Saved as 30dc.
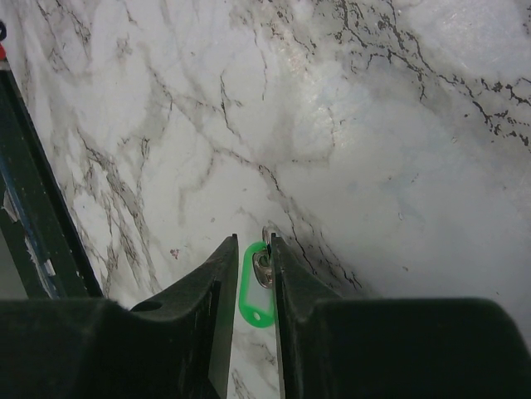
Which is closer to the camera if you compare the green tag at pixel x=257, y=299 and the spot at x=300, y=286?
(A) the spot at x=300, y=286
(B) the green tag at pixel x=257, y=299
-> (A)
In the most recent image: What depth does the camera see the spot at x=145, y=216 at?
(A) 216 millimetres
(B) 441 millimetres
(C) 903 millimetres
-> (A)
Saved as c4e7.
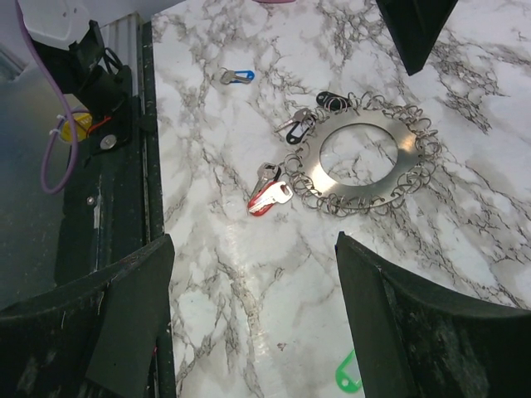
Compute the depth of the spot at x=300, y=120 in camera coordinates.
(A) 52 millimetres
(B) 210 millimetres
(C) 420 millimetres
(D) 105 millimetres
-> (C)
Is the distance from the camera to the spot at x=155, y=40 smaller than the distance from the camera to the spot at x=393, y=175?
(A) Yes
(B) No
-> (B)
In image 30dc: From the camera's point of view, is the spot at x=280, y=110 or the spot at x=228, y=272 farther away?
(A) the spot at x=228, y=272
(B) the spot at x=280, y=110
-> (B)
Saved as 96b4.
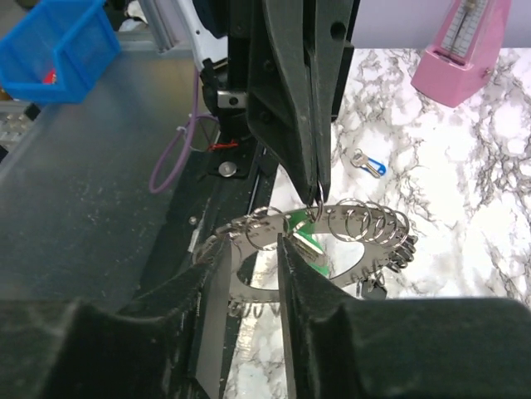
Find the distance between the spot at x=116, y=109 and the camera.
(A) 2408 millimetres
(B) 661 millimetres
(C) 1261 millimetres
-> (B)
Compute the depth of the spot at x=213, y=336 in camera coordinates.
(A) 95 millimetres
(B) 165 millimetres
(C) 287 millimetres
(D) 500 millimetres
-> (A)
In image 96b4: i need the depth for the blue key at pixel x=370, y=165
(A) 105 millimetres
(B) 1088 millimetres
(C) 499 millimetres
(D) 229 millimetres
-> (C)
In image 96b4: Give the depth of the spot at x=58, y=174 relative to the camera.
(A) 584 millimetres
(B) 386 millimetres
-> (A)
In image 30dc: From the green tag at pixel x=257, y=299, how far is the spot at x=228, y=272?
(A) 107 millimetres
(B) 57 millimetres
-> (B)
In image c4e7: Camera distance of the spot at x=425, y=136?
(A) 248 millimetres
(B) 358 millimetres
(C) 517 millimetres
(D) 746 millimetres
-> (B)
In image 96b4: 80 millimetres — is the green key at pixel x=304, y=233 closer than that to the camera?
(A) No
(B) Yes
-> (A)
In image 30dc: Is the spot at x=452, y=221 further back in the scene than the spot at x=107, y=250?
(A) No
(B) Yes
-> (A)
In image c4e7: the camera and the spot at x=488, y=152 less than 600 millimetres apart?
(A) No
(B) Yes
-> (B)
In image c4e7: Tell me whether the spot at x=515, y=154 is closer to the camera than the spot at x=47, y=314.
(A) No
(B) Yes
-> (A)
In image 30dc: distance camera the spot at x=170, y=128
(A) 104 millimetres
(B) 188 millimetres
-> (B)
